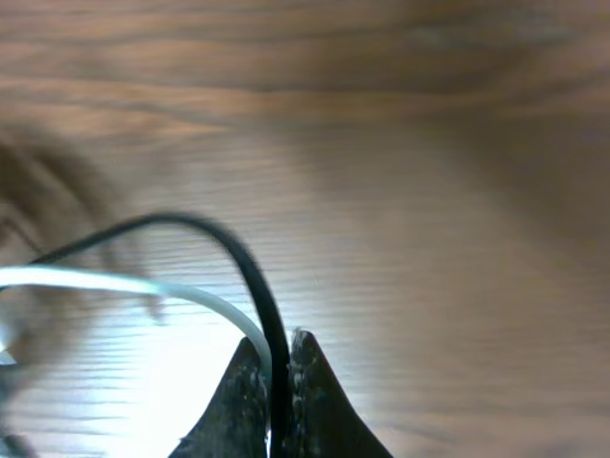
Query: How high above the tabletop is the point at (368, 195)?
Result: 0 mm
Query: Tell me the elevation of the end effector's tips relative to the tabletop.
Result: 131 mm
